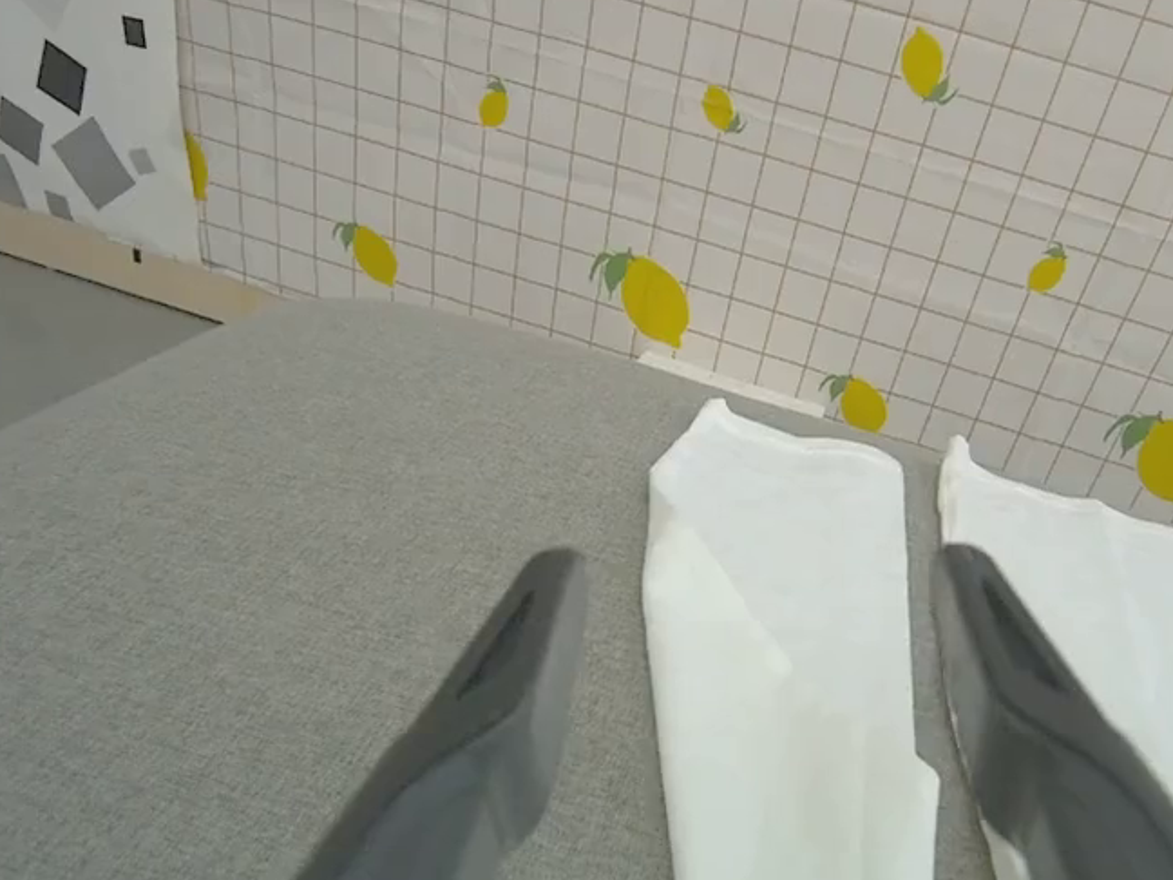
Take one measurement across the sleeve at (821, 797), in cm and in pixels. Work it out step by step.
Physical size ≈ 7.9 cm
Endpoints: (669, 814), (939, 784)
Size in pixels = √((939 - 669)² + (814 - 784)²) = 272 px
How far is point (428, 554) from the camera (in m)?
0.32
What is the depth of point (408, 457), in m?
0.37
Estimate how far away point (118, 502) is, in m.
0.31
